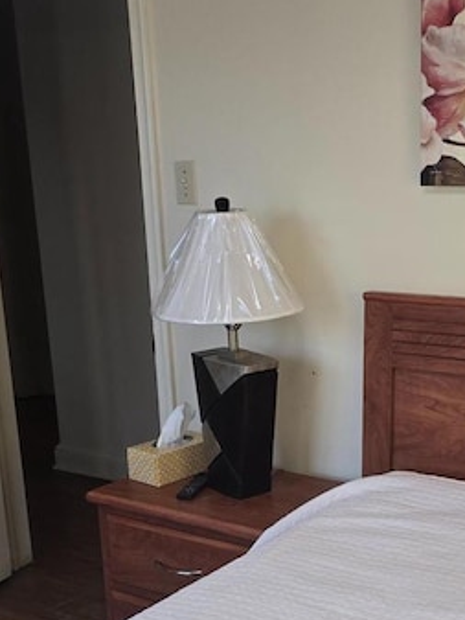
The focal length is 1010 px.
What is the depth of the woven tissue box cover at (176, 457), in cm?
263.3
